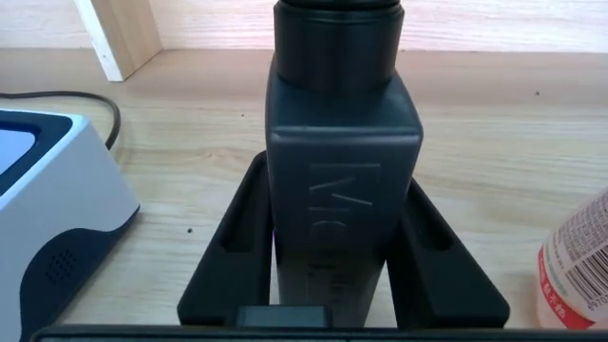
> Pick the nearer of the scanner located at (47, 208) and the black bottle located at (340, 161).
the black bottle
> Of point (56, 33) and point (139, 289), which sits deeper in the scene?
point (56, 33)
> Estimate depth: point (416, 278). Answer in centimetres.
approx. 7 centimetres
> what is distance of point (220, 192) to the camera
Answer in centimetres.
approx. 20 centimetres
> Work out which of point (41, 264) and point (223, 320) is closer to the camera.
point (223, 320)
